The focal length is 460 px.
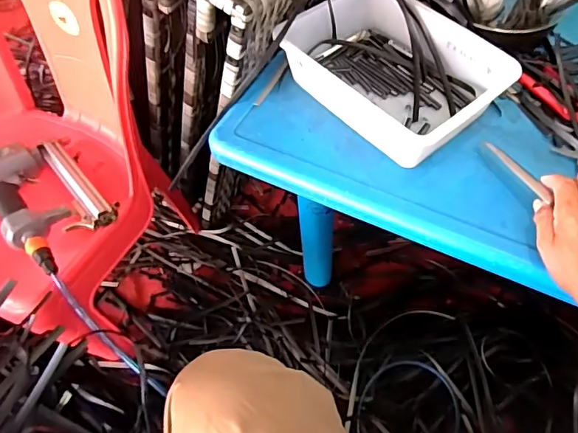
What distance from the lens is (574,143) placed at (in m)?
0.563

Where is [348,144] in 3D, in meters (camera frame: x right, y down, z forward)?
(0.076, -0.092, 0.584)

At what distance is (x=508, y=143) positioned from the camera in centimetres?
57.3

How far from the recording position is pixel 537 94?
1.966 ft

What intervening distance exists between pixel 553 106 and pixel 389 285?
51.7 centimetres

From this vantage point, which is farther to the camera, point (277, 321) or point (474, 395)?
point (277, 321)

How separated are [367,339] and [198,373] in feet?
1.423

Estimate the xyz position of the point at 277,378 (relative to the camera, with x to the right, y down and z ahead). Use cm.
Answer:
(-1.2, 18.0, 53.7)

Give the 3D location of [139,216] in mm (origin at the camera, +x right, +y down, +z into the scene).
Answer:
(-233, -2, 761)

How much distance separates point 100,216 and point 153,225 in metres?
0.422

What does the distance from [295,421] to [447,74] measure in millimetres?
477

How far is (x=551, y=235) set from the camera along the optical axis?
0.458 meters

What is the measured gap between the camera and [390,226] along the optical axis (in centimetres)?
54.1

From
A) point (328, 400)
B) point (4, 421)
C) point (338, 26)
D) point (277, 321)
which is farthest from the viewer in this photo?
point (277, 321)

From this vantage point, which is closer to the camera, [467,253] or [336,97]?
[467,253]

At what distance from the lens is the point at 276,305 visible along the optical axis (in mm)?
976

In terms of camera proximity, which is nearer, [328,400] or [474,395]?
[328,400]

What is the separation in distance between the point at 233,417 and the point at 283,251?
580 millimetres

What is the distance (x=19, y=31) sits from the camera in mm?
786

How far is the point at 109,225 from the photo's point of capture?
2.381 ft

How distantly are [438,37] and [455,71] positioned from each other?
0.054m

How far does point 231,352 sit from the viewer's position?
0.543 metres

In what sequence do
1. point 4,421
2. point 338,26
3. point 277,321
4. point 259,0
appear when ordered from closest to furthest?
point 4,421 → point 259,0 → point 338,26 → point 277,321
